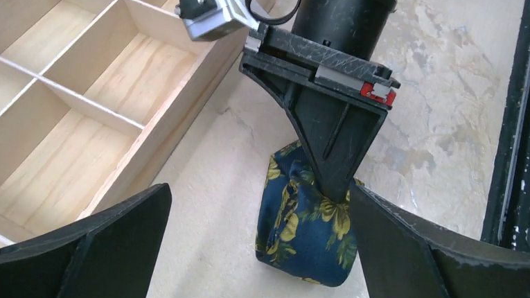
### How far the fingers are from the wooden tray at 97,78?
247 mm

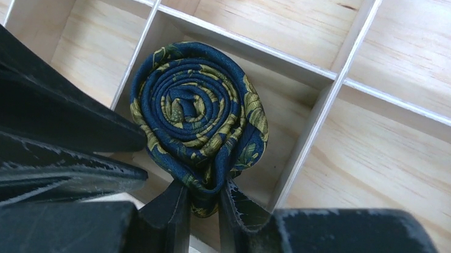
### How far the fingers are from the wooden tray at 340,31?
127 mm

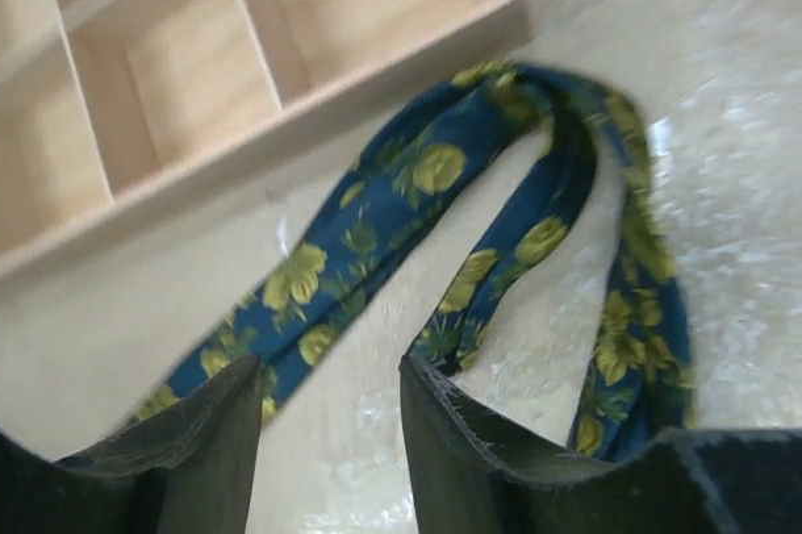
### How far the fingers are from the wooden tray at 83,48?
270 mm

